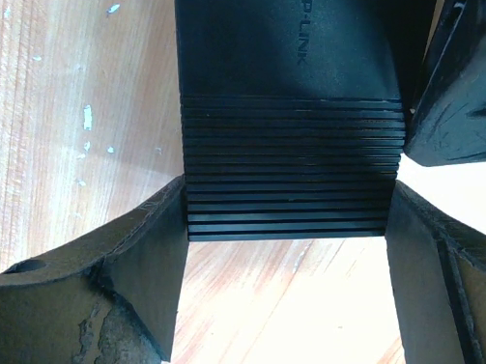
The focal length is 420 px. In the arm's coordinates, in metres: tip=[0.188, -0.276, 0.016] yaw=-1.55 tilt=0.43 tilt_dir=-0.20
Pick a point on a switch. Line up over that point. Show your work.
Switch: pixel (292, 46)
Where the gripper would land: (290, 185)
Error right in the picture ≈ -0.002 m
Error up in the picture ≈ 0.056 m
Picture right, in the arm's axes = (cos(yaw), sin(yaw)) = (cos(-1.55), sin(-1.55)) = (0.021, -1.000)
Picture up, in the arm's axes = (-sin(yaw), cos(yaw)) = (1.000, 0.021)
Move = error right × picture right + error up × picture up = -0.002 × (0.021, -1.000) + 0.056 × (1.000, 0.021) = (0.056, 0.003) m
Goal = tip + move = (0.188, -0.276) + (0.056, 0.003) = (0.244, -0.273) m
Distance to move = √(0.056² + 0.003²) = 0.056 m
Lined up before moving (within 0.02 m)? 0.056 ≥ 0.02, so no
